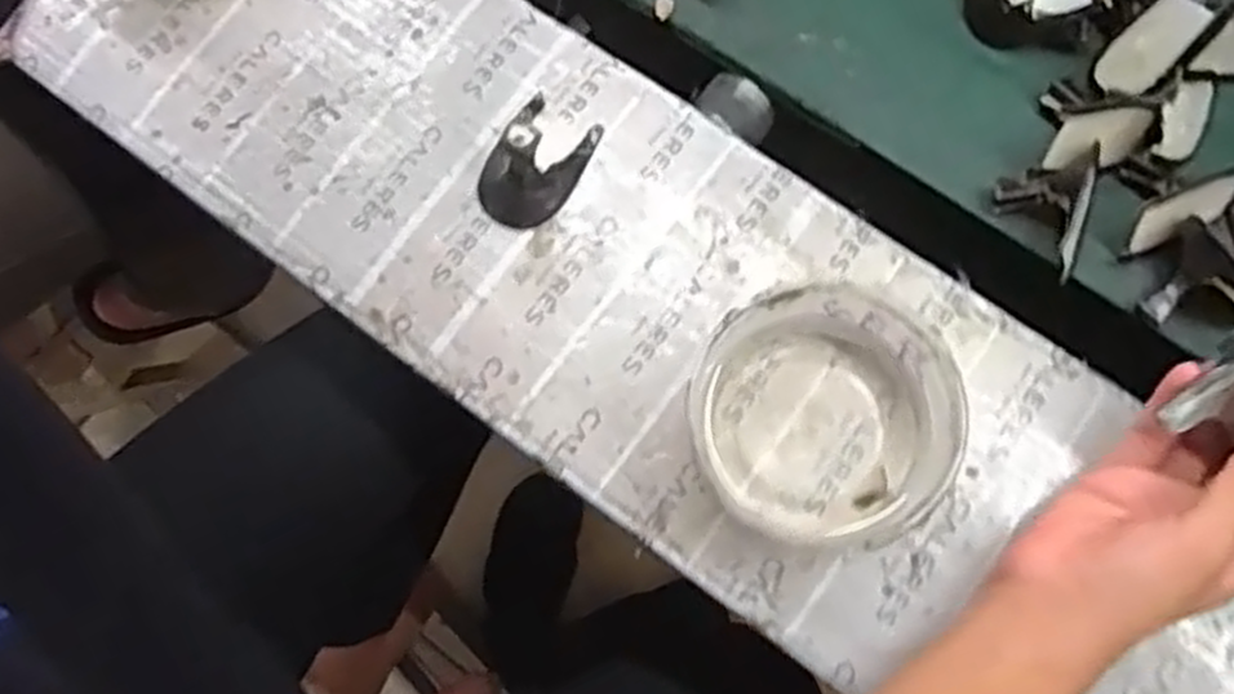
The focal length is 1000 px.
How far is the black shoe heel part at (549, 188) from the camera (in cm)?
50.8
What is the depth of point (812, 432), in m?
0.429
